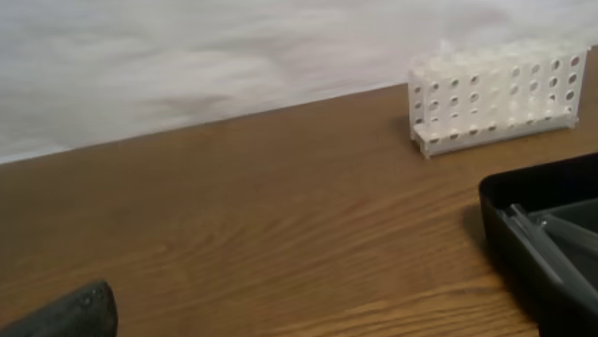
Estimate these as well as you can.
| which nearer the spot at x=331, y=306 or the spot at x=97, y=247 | The spot at x=331, y=306 |
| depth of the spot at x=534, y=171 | 35 cm |
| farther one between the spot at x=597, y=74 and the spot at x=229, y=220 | The spot at x=597, y=74 |
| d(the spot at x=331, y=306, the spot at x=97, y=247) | 25 cm |
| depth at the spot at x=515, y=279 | 31 cm |
